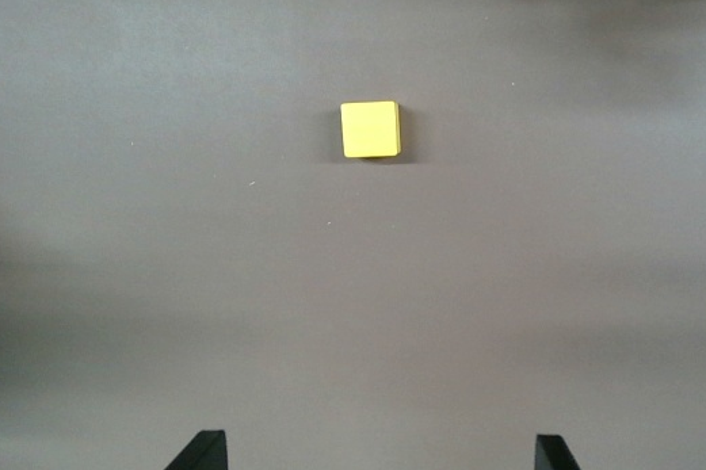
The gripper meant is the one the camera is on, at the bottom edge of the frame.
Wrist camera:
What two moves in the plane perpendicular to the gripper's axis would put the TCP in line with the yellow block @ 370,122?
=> left: 0.032 metres / up: 0.145 metres
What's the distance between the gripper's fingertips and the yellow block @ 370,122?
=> ~0.365 metres
